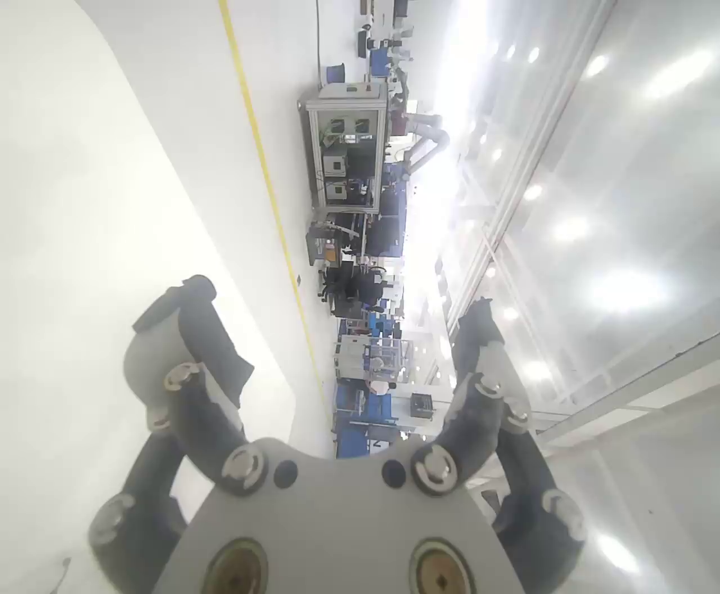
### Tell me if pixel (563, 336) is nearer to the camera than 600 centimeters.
Yes.

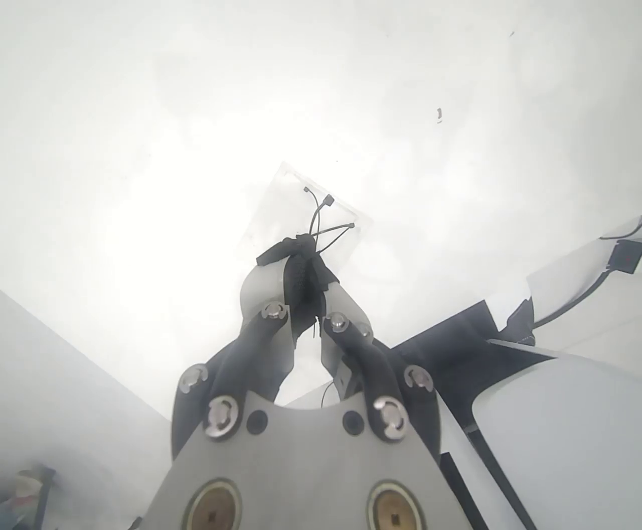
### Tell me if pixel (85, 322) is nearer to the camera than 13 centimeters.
No.

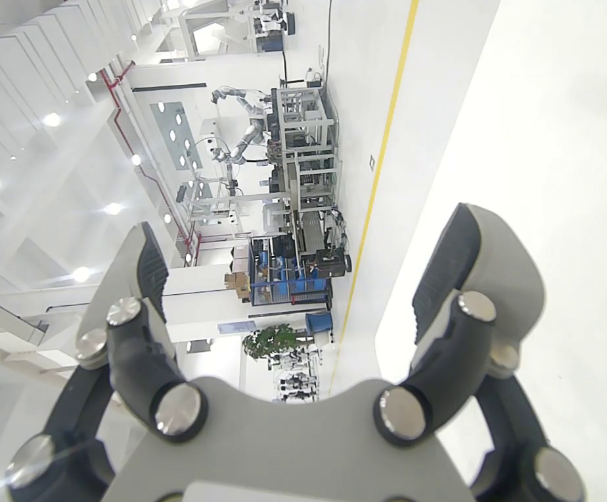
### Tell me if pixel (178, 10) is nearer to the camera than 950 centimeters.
Yes.

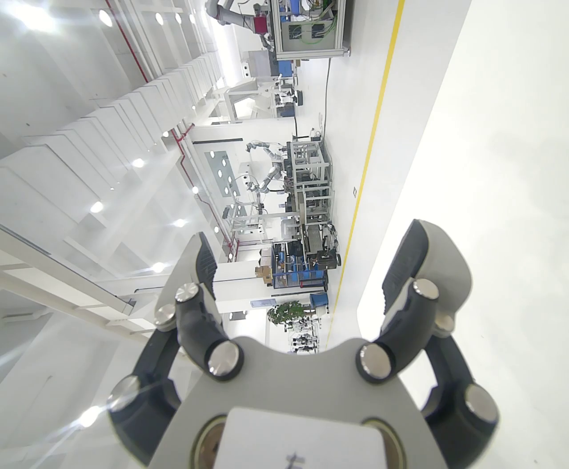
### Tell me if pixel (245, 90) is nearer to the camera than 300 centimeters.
No.

